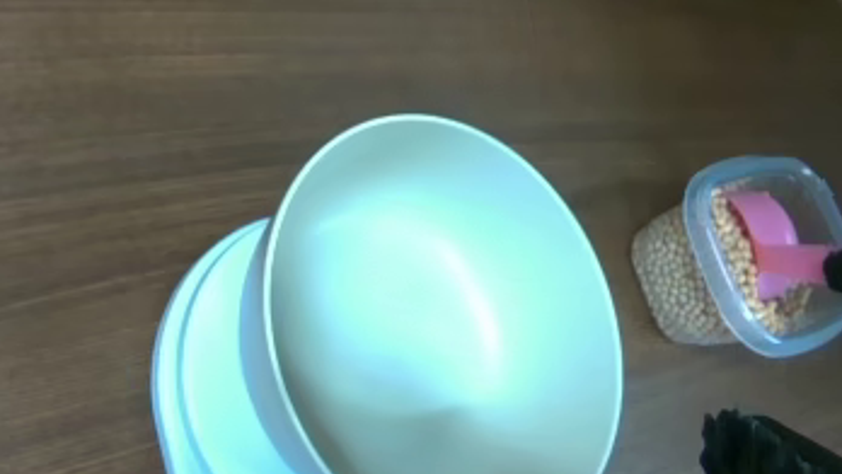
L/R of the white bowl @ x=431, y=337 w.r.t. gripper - right
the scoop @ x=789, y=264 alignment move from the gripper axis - right: 24.3cm, down: 17.0cm
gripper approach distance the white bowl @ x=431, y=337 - 21.9cm
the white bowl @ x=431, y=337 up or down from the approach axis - down
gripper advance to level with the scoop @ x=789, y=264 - 30.1cm
